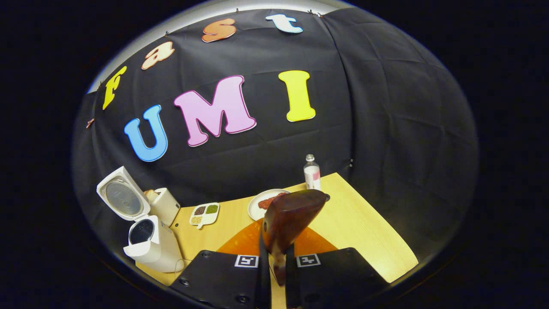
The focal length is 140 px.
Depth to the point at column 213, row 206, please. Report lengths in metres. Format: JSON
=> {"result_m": 0.590}
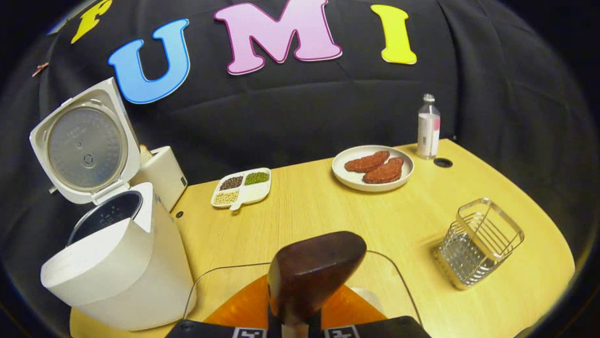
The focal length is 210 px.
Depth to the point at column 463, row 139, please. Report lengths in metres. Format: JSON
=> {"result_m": 0.740}
